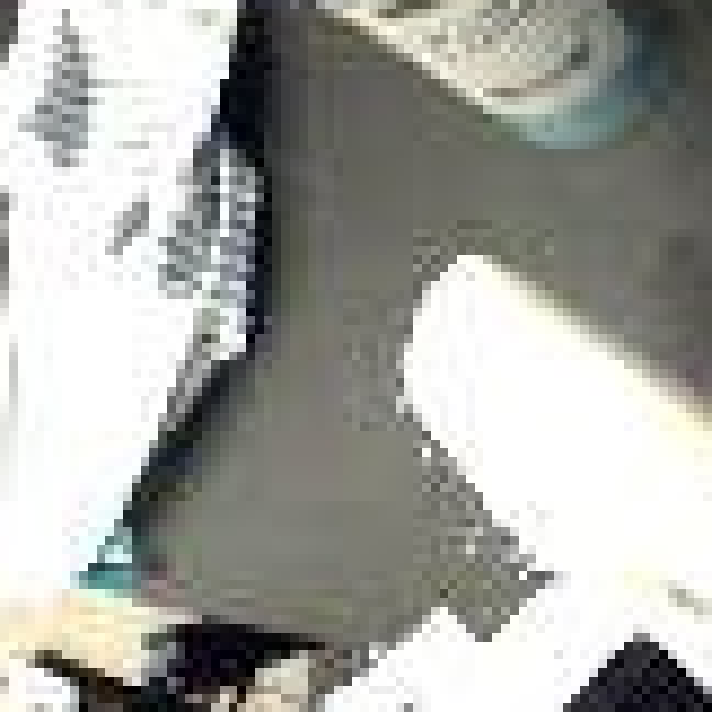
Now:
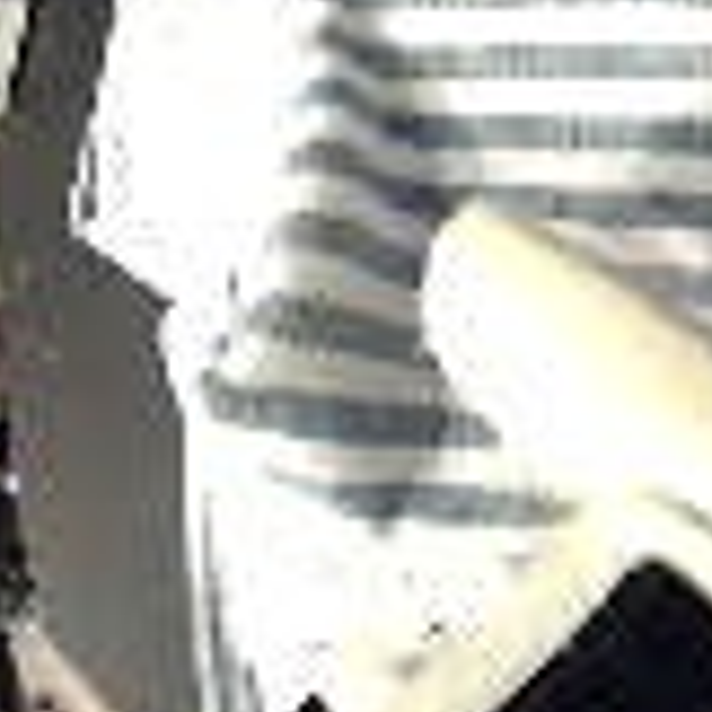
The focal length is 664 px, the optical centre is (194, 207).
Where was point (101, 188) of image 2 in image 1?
out of view
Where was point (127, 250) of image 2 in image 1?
out of view
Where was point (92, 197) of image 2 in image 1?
out of view
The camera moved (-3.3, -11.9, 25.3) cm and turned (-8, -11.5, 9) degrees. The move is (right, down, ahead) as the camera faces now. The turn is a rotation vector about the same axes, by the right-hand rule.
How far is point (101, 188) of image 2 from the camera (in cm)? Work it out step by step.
In image 1: out of view, so can't triangulate
Depth by eye ≈ 38.7 cm
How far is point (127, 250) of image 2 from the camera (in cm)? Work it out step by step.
In image 1: out of view, so can't triangulate
Depth by eye ≈ 35.7 cm
